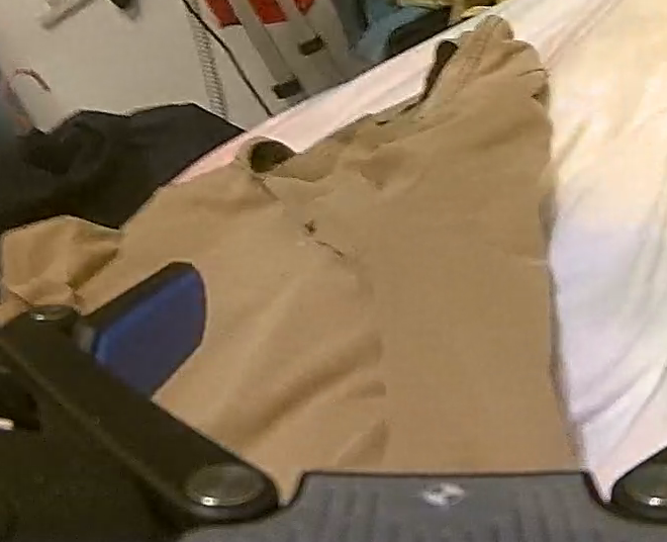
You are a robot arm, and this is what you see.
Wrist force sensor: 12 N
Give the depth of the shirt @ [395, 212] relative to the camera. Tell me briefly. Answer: Measured from the camera, the shirt @ [395, 212] is 450 mm away.
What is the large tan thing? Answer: A piece of clothing
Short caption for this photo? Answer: Gripper above a tan garment
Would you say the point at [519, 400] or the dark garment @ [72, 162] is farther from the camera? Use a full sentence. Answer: Measured from the camera, the farther of the point at [519, 400] and the dark garment @ [72, 162] is the dark garment @ [72, 162].
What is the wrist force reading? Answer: The wrist force sensor reads 12 N.
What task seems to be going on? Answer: The gripper seems to be handling or folding laundry on a bed.
